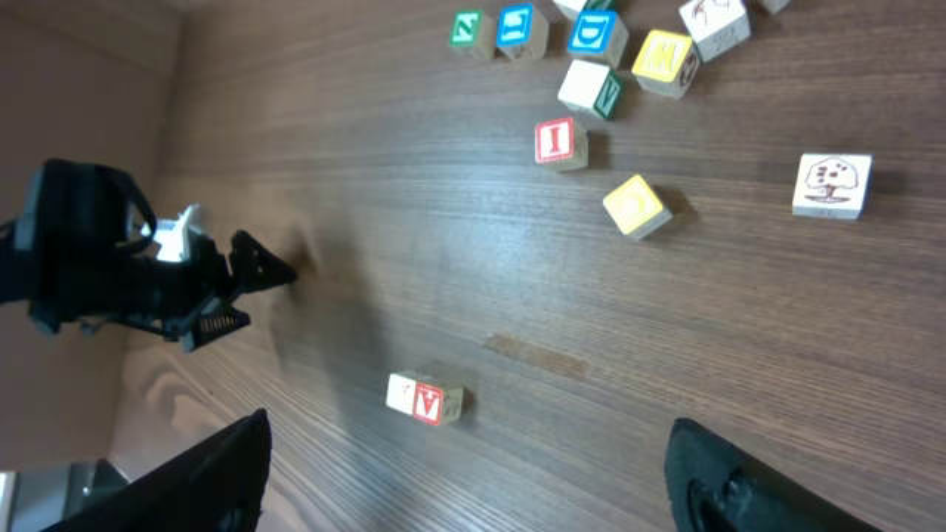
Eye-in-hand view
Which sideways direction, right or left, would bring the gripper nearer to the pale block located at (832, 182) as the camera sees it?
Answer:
right
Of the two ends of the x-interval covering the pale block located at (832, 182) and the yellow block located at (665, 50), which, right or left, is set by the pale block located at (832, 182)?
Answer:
right
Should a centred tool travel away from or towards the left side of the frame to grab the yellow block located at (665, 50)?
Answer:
away from
